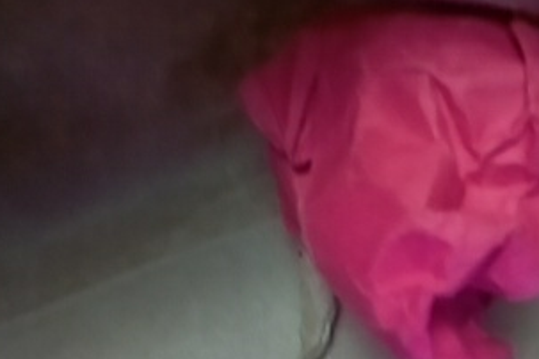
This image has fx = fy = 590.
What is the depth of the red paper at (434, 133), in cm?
7.0
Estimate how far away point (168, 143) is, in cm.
10.3
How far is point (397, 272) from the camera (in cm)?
6.2
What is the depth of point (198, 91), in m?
0.103
